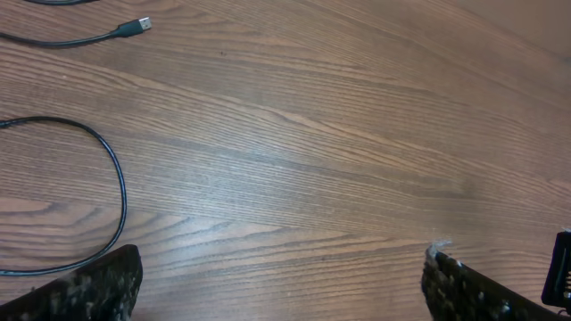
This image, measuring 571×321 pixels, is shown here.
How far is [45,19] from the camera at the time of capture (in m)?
0.326

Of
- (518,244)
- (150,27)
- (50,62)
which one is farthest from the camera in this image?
(518,244)

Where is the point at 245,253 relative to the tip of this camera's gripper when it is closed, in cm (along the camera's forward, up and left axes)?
(25.8, -7.9, 4.9)

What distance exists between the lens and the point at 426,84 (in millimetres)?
554

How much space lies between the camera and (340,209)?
0.419 meters

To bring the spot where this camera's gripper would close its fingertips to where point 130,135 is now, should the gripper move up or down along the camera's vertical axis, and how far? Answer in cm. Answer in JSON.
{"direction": "up", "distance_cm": 6.3}

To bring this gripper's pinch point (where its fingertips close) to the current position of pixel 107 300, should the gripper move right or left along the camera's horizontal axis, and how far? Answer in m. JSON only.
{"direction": "left", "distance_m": 0.048}

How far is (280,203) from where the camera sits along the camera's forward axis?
385 millimetres

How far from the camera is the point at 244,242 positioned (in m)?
0.356

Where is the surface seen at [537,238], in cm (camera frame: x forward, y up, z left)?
(57.9, -15.6, -50.7)

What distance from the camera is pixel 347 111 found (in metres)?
0.465

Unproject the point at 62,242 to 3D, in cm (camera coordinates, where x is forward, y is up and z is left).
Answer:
(28.7, -8.1, 22.4)

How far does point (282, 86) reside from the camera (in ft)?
1.405

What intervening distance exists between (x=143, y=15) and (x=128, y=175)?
210mm

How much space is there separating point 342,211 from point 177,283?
0.764ft

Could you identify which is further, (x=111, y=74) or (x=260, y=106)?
(x=260, y=106)

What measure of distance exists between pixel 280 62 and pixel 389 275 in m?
0.355

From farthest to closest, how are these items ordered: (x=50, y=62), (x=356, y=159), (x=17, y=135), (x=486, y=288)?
(x=356, y=159), (x=50, y=62), (x=17, y=135), (x=486, y=288)

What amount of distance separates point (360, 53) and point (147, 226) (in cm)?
42.9

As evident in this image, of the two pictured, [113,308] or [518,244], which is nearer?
[113,308]

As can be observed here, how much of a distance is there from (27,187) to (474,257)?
25.14 inches

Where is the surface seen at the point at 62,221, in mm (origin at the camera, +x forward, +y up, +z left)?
(290, -61, 227)

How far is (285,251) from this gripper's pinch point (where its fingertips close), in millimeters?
290

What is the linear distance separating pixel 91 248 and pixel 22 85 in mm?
188

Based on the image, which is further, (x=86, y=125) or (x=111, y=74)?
(x=111, y=74)

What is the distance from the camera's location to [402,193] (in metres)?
0.470

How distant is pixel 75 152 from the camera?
0.308 meters
